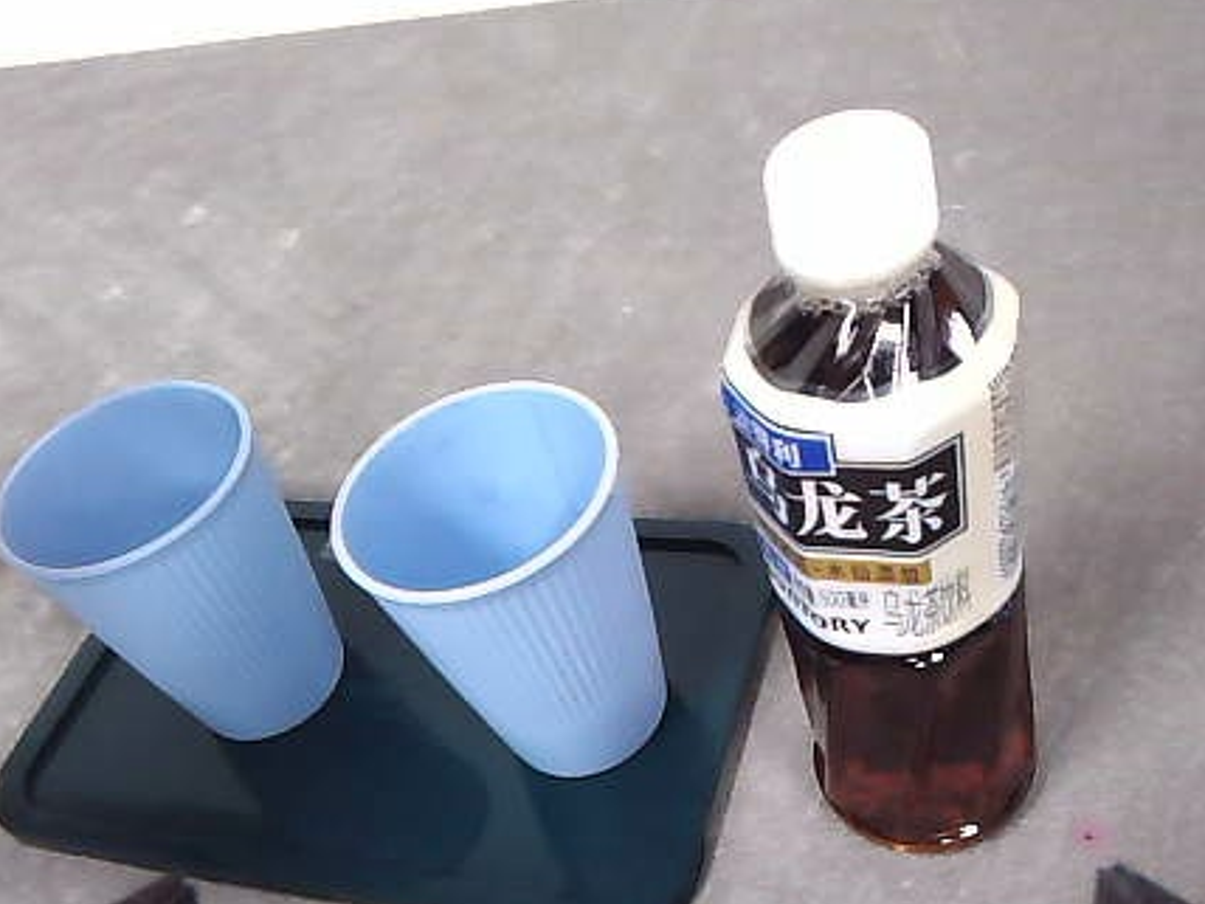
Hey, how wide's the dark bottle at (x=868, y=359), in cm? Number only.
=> 5.5
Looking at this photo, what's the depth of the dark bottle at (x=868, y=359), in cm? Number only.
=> 24.1
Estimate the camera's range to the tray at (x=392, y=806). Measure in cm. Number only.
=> 41.8
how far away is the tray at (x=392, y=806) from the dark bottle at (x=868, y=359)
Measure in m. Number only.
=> 0.244
